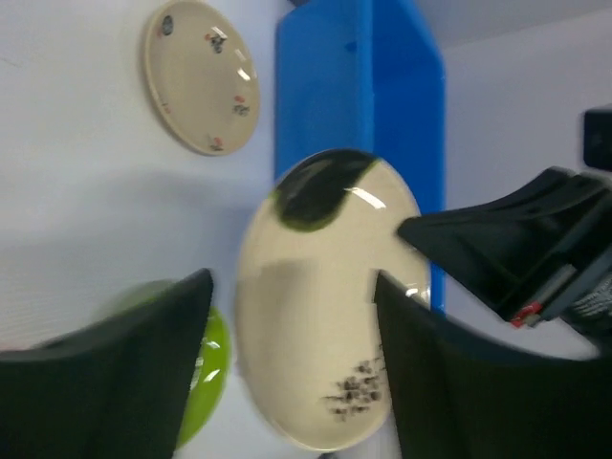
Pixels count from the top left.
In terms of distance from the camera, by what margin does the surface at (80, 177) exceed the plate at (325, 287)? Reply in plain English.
Approximately 0.097 m.
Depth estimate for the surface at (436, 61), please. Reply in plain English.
Maybe 0.658 m.
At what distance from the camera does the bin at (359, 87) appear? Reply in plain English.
I'd say 0.399 m.
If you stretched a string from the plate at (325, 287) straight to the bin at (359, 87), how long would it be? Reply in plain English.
Around 0.279 m.
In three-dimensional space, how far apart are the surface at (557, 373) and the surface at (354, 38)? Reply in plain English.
Roughly 0.430 m in a straight line.
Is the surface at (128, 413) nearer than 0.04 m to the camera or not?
no
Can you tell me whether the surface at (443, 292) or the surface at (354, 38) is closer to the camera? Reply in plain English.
The surface at (354, 38).
